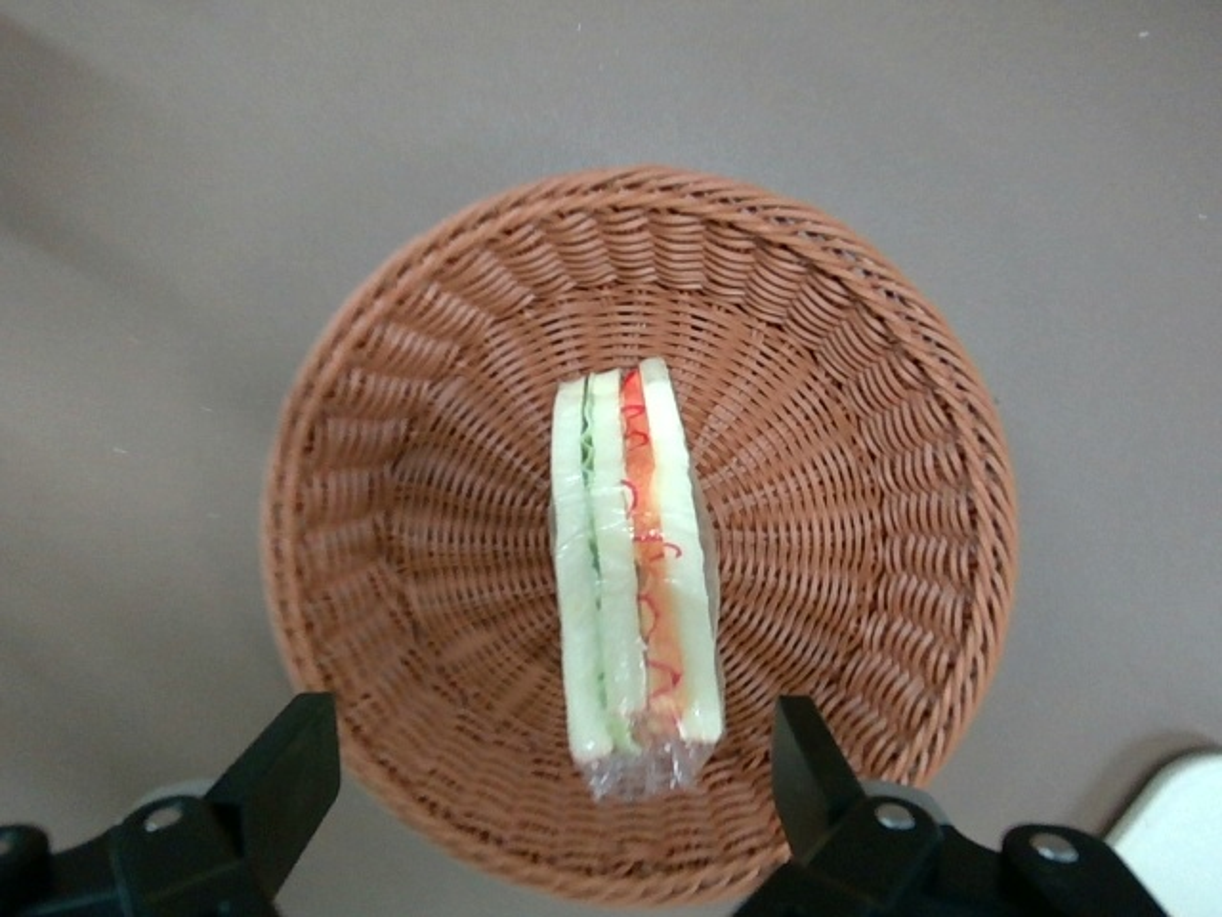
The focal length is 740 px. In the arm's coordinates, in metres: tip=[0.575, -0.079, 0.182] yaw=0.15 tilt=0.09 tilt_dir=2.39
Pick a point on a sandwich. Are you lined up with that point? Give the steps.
Sandwich: pixel (634, 575)
Where the gripper would land: (588, 613)
Offset right in the image ≈ 0.015 m
Offset up in the image ≈ 0.012 m
Image right, in the arm's axes = (cos(yaw), sin(yaw)) = (cos(0.15), sin(0.15)) = (0.989, 0.149)
Image up, in the arm's axes = (-sin(yaw), cos(yaw)) = (-0.149, 0.989)
Move = offset right × image right + offset up × image up = 0.015 × (0.989, 0.149) + 0.012 × (-0.149, 0.989) = (0.013, 0.014) m
New position = tip + move = (0.575, -0.079) + (0.013, 0.014) = (0.588, -0.065) m
Distance to move = √(0.013² + 0.014²) = 0.019 m
Lined up (within 0.02 m)? 0.019 < 0.02, so yes
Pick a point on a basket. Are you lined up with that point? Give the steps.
Basket: pixel (860, 423)
Where the gripper would land: (588, 613)
Offset right in the image ≈ 0.109 m
Offset up in the image ≈ 0.055 m
Image right, in the arm's axes = (cos(yaw), sin(yaw)) = (cos(0.15), sin(0.15)) = (0.989, 0.149)
Image up, in the arm's axes = (-sin(yaw), cos(yaw)) = (-0.149, 0.989)
Move = offset right × image right + offset up × image up = 0.109 × (0.989, 0.149) + 0.055 × (-0.149, 0.989) = (0.100, 0.071) m
New position = tip + move = (0.575, -0.079) + (0.100, 0.071) = (0.675, -0.008) m
Distance to move = √(0.100² + 0.071²) = 0.123 m
Lined up (within 0.02 m)? 0.123 ≥ 0.02, so no
